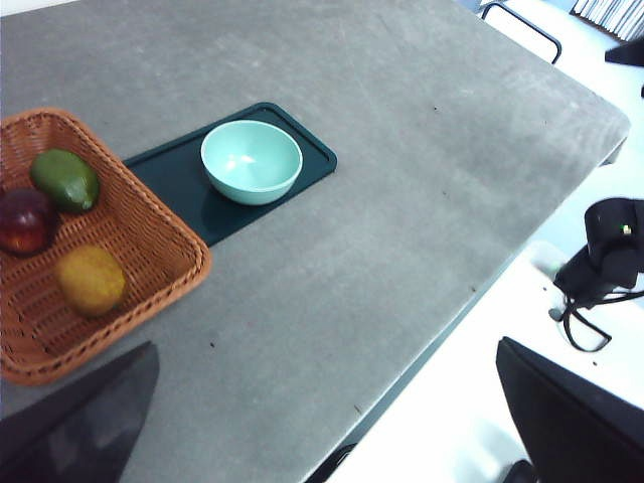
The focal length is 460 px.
Estimate how far the golden fruit sits to the left or right of the gripper tips. -> 27.0 centimeters left
how much further forward from the gripper tips to the golden fruit -> 35.6 centimeters
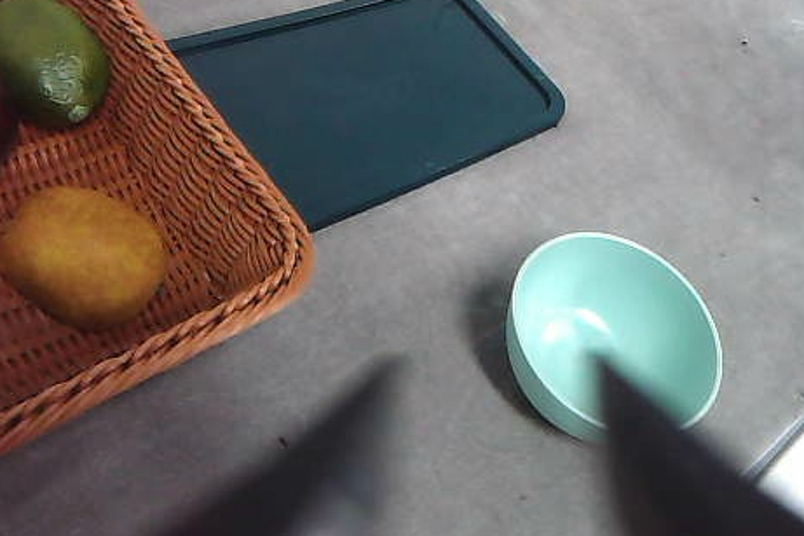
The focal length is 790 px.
Estimate how far the mint-teal bowl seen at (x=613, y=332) sits to the left or right of the gripper tips. -> 6.7 centimeters right
how much further forward from the gripper tips to the plate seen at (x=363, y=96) -> 41.6 centimeters
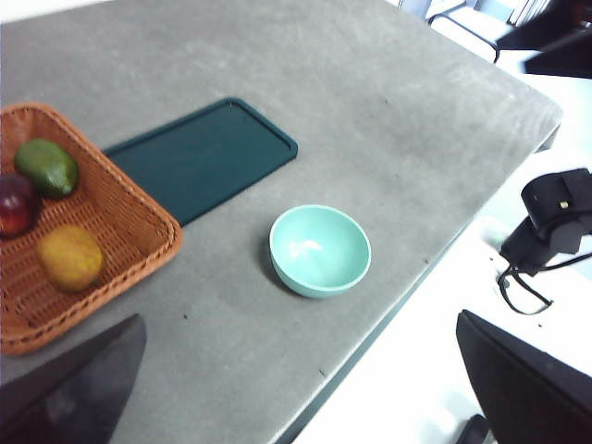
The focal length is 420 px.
Estimate how far the dark red fruit sits to the left or right of the gripper tips. -> 29.5 centimeters left
how much further forward from the gripper tips to the dark red fruit -> 30.9 centimeters
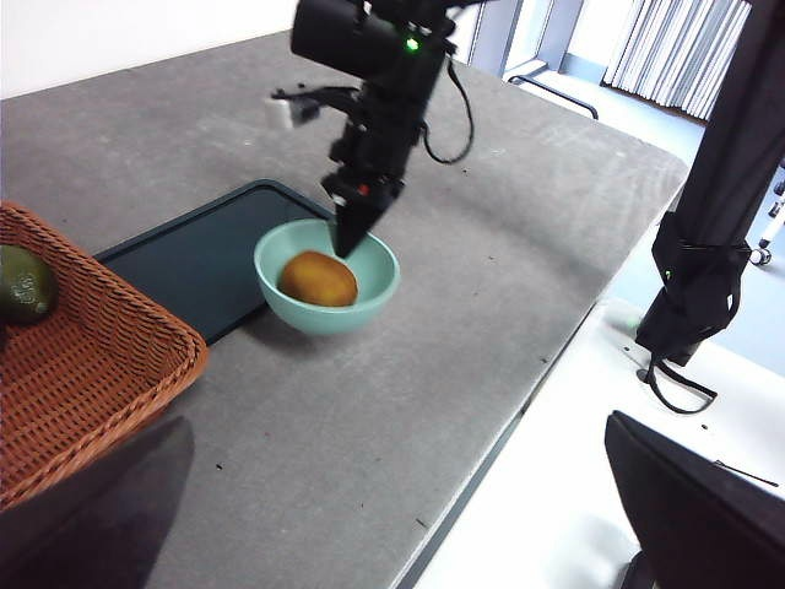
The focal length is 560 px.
Estimate how far the bowl seen at (x=369, y=276) sits to the left or right of the gripper tips. -> 3.2 centimeters left
how much further forward from the gripper tips to the bowl seen at (x=369, y=276) -> 41.4 centimeters
